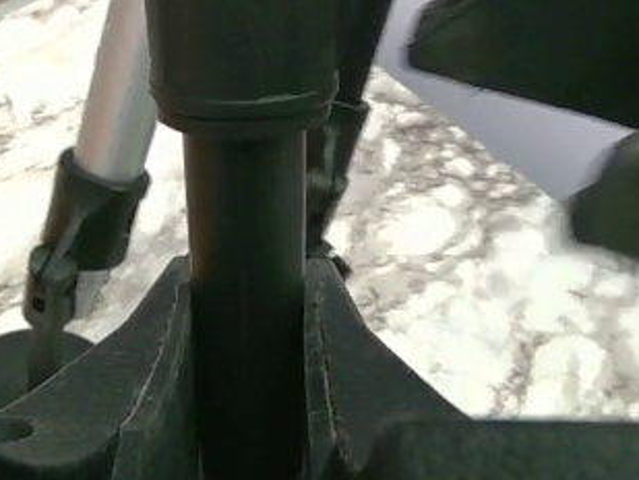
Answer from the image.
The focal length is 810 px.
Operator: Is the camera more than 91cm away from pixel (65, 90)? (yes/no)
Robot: no
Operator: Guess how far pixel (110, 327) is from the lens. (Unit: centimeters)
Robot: ~52.4cm
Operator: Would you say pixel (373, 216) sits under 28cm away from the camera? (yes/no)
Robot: no
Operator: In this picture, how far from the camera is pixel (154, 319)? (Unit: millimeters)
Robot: ~110mm
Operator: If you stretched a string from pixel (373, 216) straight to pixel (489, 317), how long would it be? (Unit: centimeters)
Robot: ~12.1cm
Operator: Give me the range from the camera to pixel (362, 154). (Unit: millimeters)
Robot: ~706mm
